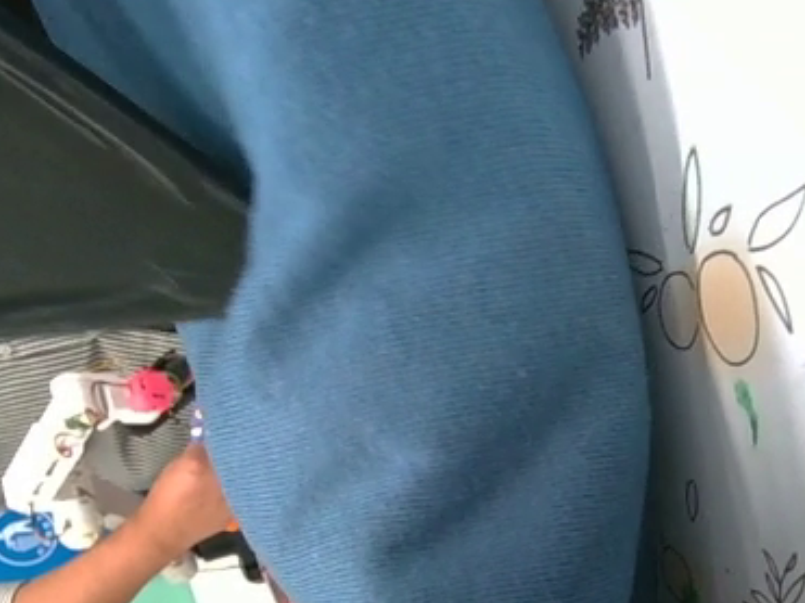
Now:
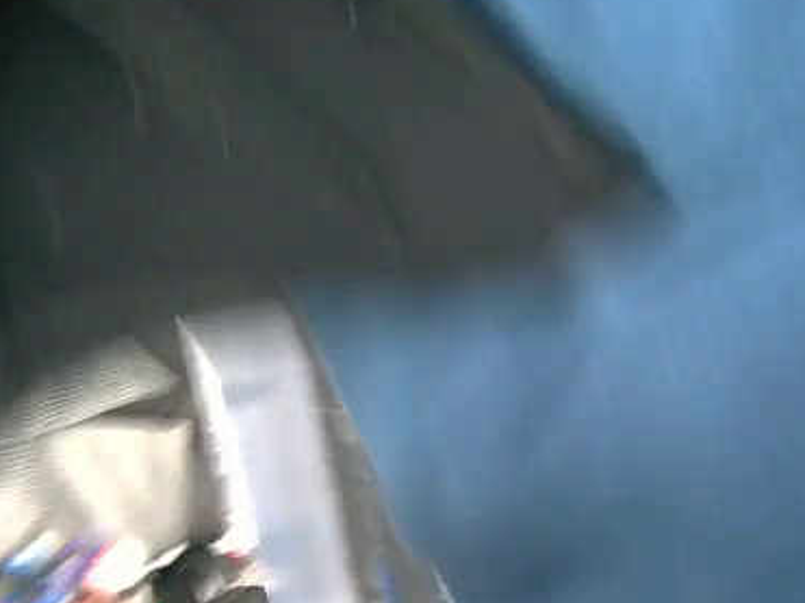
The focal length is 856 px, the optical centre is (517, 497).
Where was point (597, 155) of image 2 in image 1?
moved
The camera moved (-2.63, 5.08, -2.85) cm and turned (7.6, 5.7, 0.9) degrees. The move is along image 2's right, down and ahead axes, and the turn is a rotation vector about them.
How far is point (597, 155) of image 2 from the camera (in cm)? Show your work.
Match in image 1: it moved, so can't triangulate
Estimated depth ≈ 11.4 cm
